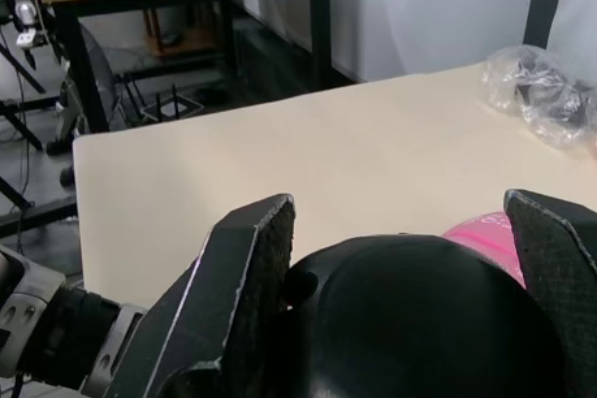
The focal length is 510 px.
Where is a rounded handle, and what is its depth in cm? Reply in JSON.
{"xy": [422, 370], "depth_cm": 6.6}
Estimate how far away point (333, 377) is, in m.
0.066
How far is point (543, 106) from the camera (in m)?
0.744
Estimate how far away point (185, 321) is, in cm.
6.1
